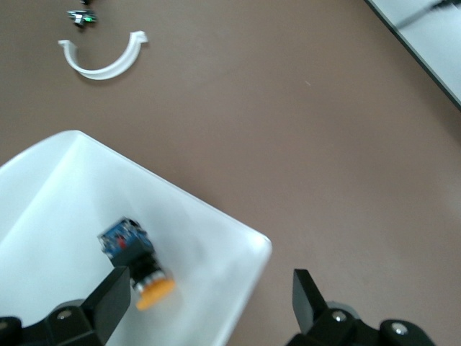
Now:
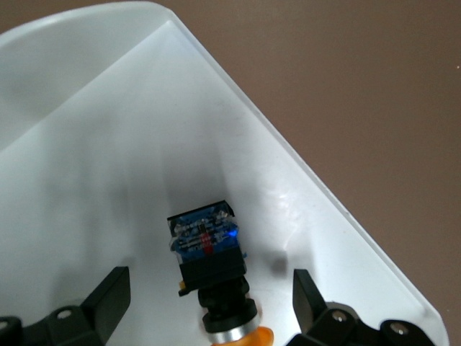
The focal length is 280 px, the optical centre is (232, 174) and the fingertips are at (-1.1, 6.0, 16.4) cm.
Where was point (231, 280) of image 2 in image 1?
[139, 258]
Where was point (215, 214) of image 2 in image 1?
[123, 226]
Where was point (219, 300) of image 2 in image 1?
[134, 269]
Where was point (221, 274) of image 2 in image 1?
[132, 256]
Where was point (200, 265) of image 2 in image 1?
[121, 256]
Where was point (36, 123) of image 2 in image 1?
[17, 220]
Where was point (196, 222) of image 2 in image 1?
[113, 234]
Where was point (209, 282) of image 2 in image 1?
[127, 262]
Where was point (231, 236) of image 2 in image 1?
[133, 235]
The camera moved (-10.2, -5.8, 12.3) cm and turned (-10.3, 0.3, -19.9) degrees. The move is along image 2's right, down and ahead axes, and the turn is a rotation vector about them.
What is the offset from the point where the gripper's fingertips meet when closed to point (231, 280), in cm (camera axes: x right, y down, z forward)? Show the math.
Same point in image 1: (139, 258)
Lens distortion: small
With the camera's turn undone = (139, 258) rotated by (10.3, -0.3, 19.9) degrees = (126, 171)
Parallax in y = 171 - 280 = -109 px
Pixels from centre = 171 - 174 = -3 px
Depth = (focal length * move down - pixels from centre * move ahead) / parallax = (280 * (-5.8) - (-3) * 12.3) / (-109) = (-1624 - (-36.9)) / (-109) = -1587.1 / (-109) = 14.6 cm
Right of the camera = (x - centre x) * depth / focal length = (231 - 232) * 14.6 / 280 = -0.1 cm
Down from the camera = (y - centre y) * depth / focal length = (280 - 174) * 14.6 / 280 = 5.5 cm
Offset = (right, down, depth) - fingertips = (-0.1, 5.5, 14.6) - (-1.1, 6.0, 16.4) = (1.0, -0.5, -1.8) cm
Would the fingertips close on that exact spot? yes
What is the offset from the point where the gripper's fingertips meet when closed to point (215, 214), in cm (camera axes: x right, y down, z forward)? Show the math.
Same point in image 1: (123, 226)
Lens distortion: small
With the camera's turn undone = (123, 226) rotated by (10.3, -0.3, 19.9) degrees = (119, 136)
Parallax in x = 119 - 215 = -96 px
Pixels from centre = 119 - 232 = -113 px
Depth = (focal length * move right - pixels from centre * move ahead) / parallax = (280 * (-10.2) - (-113) * 12.3) / (-96) = (-2856 - (-1389.9)) / (-96) = -1466.1 / (-96) = 15.3 cm
Right of the camera = (x - centre x) * depth / focal length = (215 - 232) * 15.3 / 280 = -0.9 cm
Down from the camera = (y - centre y) * depth / focal length = (214 - 174) * 15.3 / 280 = 2.2 cm
Offset = (right, down, depth) - fingertips = (-0.9, 2.2, 15.3) - (-1.1, 6.0, 16.4) = (0.2, -3.8, -1.1) cm
Would the fingertips close on that exact spot? no
